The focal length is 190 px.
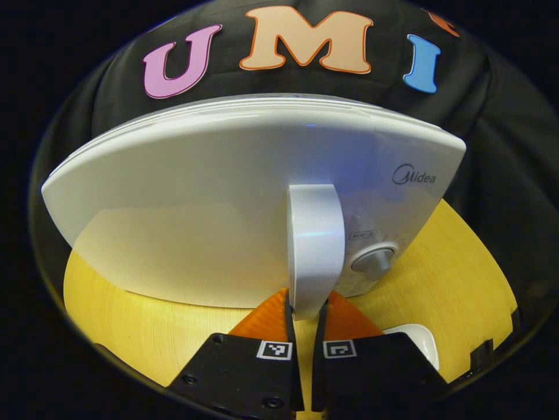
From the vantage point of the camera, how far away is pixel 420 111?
38.4cm

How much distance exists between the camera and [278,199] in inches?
3.20

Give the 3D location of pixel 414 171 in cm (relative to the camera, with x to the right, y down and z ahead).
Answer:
(6.4, -2.2, 7.1)

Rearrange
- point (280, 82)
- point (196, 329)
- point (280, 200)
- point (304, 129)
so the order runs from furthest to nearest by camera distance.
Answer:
point (280, 82), point (196, 329), point (280, 200), point (304, 129)

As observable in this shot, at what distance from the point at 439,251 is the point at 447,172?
0.994 ft

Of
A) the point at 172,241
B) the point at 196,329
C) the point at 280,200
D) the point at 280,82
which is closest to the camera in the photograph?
the point at 280,200

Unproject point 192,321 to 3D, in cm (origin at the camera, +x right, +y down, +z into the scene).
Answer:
(-12.4, 16.4, 18.6)

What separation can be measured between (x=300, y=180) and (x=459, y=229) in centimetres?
47.1

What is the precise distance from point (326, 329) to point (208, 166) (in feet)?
0.340

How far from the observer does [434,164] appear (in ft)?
0.219

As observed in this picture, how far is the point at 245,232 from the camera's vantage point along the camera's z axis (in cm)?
9.6

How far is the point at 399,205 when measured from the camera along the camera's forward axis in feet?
0.282

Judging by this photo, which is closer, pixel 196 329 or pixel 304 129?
pixel 304 129

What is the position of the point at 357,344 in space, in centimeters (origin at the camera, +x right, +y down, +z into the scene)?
(3.1, 6.7, 5.5)

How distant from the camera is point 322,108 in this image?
0.063m

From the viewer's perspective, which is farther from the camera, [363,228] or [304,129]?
[363,228]

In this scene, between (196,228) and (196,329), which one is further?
(196,329)

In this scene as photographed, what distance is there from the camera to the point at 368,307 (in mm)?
200

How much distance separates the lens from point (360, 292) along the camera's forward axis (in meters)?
0.196

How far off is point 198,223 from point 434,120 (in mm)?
709

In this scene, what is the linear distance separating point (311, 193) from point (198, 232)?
0.218 feet

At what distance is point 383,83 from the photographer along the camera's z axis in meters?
0.350

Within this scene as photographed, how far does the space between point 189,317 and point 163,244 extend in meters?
0.168
